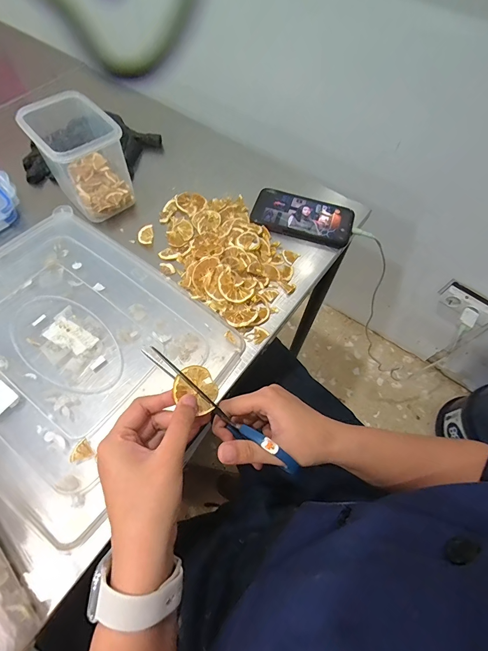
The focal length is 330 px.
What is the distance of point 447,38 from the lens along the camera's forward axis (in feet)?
1.96

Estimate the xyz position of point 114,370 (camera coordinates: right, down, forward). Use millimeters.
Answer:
(-153, 53, 383)

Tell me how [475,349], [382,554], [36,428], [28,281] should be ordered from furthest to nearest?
[475,349]
[28,281]
[36,428]
[382,554]

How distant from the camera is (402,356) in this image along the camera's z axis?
1197 mm

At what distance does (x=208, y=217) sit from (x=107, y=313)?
20.8 centimetres

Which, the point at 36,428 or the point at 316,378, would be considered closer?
the point at 36,428

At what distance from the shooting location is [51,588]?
299 mm

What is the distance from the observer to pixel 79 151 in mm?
406

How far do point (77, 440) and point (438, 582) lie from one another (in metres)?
0.33

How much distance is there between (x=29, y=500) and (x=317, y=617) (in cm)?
27.9

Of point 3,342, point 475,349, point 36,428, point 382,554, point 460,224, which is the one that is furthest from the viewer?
point 475,349

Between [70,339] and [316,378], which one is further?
[316,378]

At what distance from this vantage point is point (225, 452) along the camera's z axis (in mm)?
269

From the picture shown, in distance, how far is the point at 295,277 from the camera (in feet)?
1.50

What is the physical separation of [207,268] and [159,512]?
28.7cm

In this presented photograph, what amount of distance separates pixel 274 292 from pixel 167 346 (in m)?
0.16

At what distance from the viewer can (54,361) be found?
37.9 cm

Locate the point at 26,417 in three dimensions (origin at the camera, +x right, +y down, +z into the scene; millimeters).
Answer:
(-233, 98, 349)

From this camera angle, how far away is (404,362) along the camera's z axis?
1.19 m

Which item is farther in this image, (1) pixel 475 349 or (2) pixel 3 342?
(1) pixel 475 349

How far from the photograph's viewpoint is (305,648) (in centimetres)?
19.6

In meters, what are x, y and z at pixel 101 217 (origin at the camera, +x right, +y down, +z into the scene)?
(-0.214, -0.163, 0.489)

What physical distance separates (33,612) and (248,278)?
0.40 m
